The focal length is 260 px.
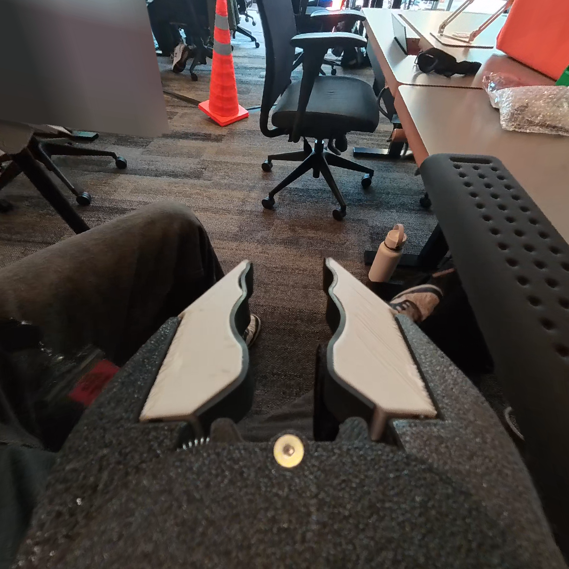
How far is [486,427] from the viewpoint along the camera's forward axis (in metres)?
0.057

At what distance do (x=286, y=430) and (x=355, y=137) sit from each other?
7.035 ft

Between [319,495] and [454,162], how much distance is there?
41.9 centimetres

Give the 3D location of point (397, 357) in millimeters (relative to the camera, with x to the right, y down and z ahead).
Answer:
(34, 22, 75)

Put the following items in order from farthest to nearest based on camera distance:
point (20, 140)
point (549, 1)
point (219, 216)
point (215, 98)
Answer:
1. point (215, 98)
2. point (219, 216)
3. point (549, 1)
4. point (20, 140)

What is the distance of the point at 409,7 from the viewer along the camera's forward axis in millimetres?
2194

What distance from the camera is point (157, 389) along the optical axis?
6.8cm

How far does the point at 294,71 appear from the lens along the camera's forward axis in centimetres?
291.8

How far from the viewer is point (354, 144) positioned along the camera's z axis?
188.5 cm

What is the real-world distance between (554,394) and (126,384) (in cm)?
23.9

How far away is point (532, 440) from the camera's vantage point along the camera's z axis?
0.159m

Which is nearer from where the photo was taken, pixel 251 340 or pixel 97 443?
pixel 97 443

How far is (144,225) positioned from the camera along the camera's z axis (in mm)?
409

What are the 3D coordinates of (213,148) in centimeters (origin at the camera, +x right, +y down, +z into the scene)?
(-49.4, -95.8, 183.3)

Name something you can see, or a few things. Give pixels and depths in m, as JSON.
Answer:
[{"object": "orange cone", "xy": [223, 69], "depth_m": 1.816}, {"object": "grey desk", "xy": [465, 128], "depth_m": 0.451}, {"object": "white bottle", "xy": [384, 253], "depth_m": 0.958}, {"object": "black perforated chair armrest", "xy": [514, 247], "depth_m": 0.238}, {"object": "carpet", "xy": [284, 240], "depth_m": 1.269}]

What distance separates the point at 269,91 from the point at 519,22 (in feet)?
2.543

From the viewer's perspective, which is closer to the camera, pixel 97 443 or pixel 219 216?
pixel 97 443

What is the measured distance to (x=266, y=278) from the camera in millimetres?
1122
